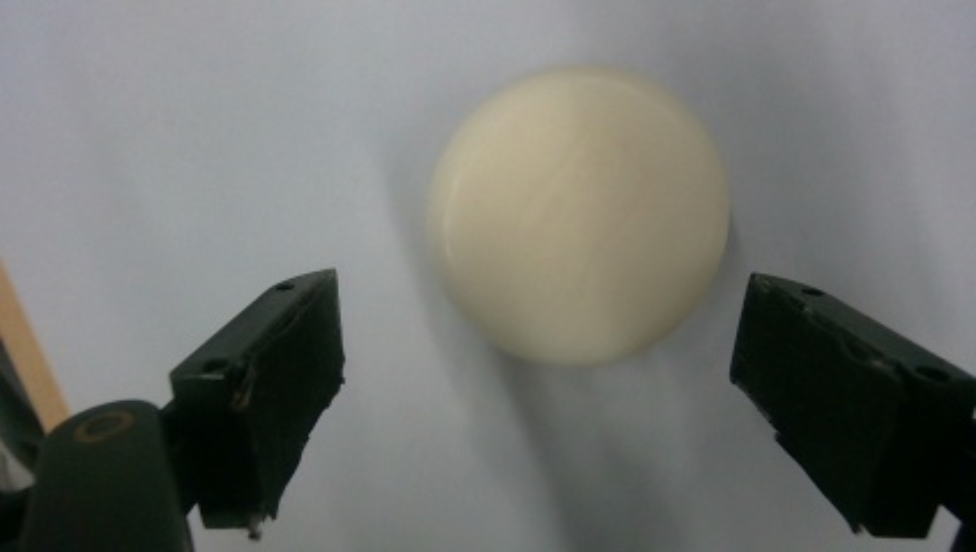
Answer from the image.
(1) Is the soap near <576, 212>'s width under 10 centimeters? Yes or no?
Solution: Yes.
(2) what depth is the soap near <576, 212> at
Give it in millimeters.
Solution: 103 millimeters.
